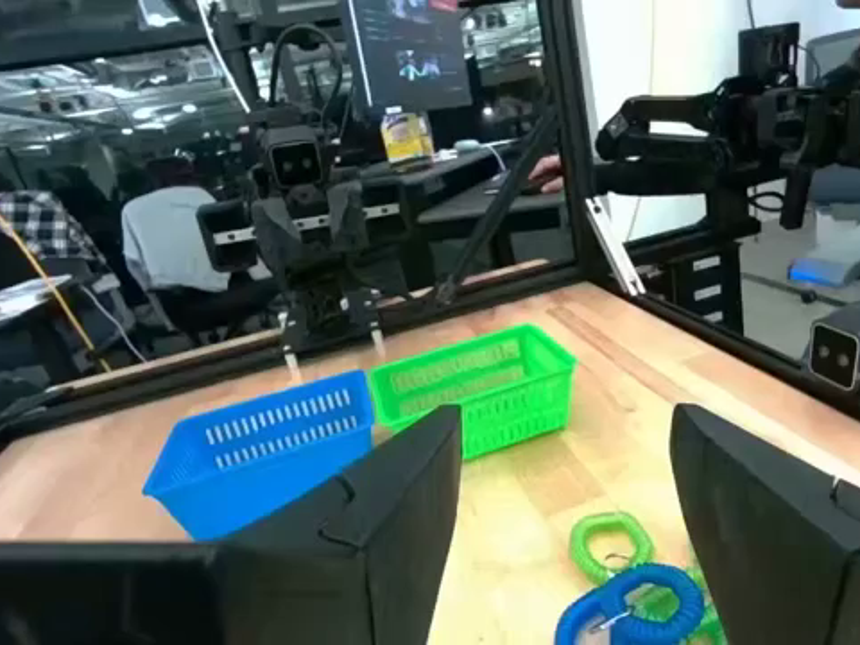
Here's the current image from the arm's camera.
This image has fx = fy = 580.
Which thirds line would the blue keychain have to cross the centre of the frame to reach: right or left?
left

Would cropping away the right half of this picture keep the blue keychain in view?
no

